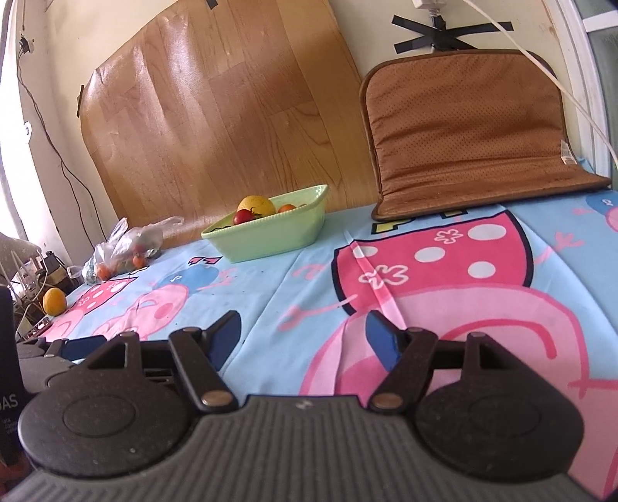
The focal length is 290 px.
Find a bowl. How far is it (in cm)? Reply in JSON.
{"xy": [294, 229], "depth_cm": 34.8}
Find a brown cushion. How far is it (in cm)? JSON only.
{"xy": [464, 128], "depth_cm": 38.0}
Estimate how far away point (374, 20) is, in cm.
35.7
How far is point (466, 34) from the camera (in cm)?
31.6
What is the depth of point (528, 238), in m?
0.197
